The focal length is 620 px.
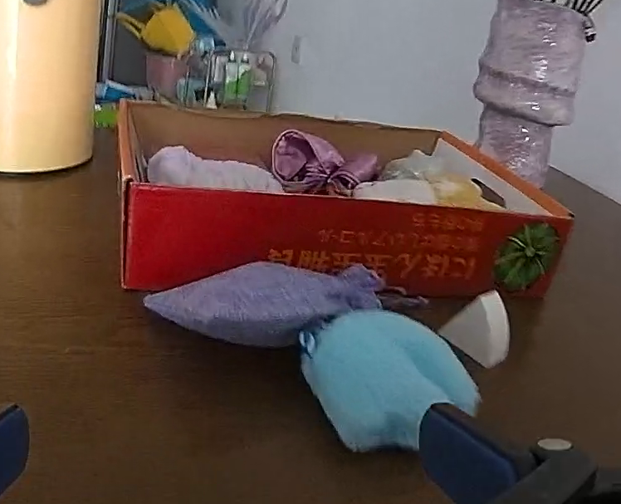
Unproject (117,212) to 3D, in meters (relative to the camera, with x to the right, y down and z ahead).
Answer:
(-0.151, -0.031, 0.473)

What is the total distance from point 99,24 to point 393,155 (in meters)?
0.32

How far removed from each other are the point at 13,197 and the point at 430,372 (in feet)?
1.19

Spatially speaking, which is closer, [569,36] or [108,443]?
[108,443]

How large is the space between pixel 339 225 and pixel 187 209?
9.4 centimetres

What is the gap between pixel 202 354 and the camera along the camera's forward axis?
0.33m

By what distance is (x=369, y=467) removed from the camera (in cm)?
27.0

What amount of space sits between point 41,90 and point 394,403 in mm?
406

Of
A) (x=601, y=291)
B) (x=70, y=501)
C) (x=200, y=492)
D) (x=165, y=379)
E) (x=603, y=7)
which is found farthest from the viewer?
(x=603, y=7)

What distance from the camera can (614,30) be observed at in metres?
0.83

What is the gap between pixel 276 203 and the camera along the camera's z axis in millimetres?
365

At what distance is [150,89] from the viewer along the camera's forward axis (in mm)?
2922

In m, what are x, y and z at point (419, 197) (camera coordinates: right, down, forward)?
(0.087, -0.043, 0.489)

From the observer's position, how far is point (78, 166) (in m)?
0.56

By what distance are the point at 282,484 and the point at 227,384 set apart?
0.07 m

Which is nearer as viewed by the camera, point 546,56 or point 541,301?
point 541,301

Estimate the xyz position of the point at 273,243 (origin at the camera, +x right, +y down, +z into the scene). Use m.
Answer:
(-0.022, -0.005, 0.378)

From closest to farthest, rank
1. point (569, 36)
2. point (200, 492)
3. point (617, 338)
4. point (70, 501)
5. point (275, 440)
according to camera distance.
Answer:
point (70, 501), point (200, 492), point (275, 440), point (617, 338), point (569, 36)

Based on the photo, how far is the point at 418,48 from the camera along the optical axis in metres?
1.39

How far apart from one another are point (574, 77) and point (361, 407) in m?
0.62

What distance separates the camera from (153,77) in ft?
9.33

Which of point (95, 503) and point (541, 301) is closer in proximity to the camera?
point (95, 503)

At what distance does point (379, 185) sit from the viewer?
48.7cm
